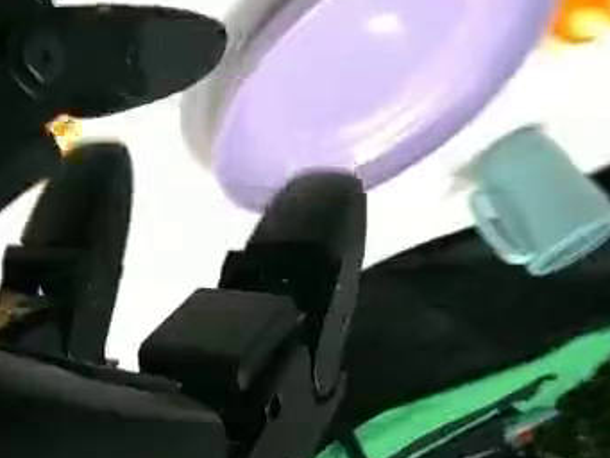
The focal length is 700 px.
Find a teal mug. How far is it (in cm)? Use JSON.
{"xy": [533, 197], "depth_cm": 52.7}
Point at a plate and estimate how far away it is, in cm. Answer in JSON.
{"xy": [385, 52], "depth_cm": 36.4}
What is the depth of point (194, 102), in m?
0.327
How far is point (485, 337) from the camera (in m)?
0.968
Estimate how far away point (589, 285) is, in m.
1.032
